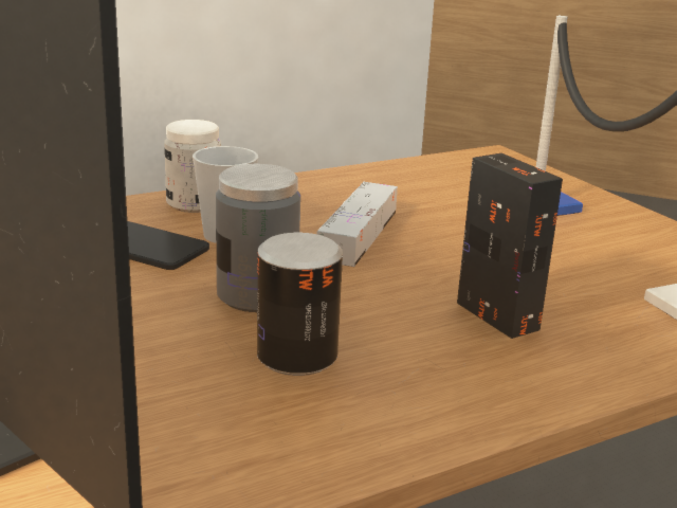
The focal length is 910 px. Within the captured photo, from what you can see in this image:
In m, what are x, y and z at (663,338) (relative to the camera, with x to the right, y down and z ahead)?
(0.322, 0.083, 0.898)

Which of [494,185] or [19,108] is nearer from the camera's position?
[19,108]

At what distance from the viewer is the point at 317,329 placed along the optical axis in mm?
785

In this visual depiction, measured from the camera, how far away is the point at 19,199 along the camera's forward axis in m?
0.485

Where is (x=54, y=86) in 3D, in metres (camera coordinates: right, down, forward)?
(-0.133, -0.079, 0.426)

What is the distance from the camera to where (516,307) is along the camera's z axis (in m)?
0.869

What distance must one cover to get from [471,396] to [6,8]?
0.503 metres

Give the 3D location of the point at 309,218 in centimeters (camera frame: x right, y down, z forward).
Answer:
(-3.7, -4.5, 115.3)

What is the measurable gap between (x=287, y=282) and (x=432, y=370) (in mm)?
163

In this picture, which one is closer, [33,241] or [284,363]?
[33,241]

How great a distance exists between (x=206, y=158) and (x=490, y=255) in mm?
376

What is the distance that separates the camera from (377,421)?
0.743 metres

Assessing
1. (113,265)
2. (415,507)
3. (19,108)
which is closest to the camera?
(113,265)

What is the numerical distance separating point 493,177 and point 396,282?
18.5 centimetres

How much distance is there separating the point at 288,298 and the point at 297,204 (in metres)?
0.147

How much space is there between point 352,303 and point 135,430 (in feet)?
1.591

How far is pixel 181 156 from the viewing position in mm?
1118

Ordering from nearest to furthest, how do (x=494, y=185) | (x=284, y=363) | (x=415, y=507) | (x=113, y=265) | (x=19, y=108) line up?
(x=113, y=265) < (x=19, y=108) < (x=415, y=507) < (x=284, y=363) < (x=494, y=185)

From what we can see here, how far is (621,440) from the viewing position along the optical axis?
2.049 metres

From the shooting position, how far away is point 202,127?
1135 millimetres

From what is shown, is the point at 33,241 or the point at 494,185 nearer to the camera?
the point at 33,241

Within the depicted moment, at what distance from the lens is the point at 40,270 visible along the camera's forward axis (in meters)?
0.489

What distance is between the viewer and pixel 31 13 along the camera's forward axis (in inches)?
16.68
